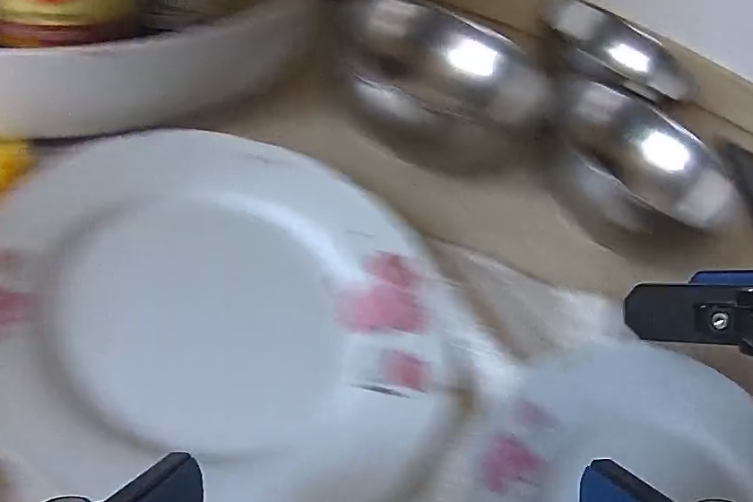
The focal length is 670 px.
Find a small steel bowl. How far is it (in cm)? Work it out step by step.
Position in the image: (494, 101)
Edge pixels: (340, 45), (540, 133)
Size in pixels = √((540 − 340)² + (133 − 45)²) = 219 px
True size ≈ 10.8 cm
Depth = focal length × true size / size in pixels = 670 × 10.8 / 219 = 33.0 cm
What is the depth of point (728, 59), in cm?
51.7
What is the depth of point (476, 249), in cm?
31.7
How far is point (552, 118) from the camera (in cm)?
32.4
